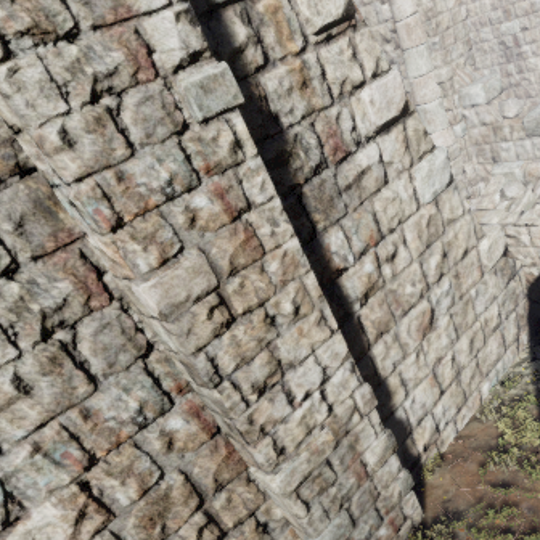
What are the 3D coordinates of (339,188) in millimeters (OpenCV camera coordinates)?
(708, -753, 5089)

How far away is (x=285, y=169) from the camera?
4.72 metres

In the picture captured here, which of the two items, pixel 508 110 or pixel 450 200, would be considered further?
pixel 508 110

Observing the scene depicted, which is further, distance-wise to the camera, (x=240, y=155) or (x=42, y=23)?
(x=240, y=155)

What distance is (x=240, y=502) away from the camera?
15.2 ft

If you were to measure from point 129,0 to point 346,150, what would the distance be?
2.25 metres

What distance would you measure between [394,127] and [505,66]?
15.5 metres

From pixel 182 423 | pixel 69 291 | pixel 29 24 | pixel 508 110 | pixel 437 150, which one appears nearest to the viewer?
pixel 29 24

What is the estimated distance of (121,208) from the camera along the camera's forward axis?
3.54 metres

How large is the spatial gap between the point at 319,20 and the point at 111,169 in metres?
2.44

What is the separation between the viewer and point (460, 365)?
6507mm

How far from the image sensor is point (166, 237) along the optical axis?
371 centimetres

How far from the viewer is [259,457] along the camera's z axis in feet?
14.0

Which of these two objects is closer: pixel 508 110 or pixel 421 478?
pixel 421 478

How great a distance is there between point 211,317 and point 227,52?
204 cm

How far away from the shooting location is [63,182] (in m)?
3.45

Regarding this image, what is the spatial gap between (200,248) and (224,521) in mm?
2511

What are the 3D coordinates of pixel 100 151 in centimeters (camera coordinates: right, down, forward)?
(-96, -67, 347)

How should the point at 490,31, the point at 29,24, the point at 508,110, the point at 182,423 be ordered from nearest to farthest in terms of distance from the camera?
the point at 29,24, the point at 182,423, the point at 508,110, the point at 490,31

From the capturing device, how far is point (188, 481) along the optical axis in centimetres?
433

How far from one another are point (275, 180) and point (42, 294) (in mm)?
2033

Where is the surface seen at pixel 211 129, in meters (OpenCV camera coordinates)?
(-0.36, -0.93, 3.86)

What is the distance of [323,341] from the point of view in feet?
14.9
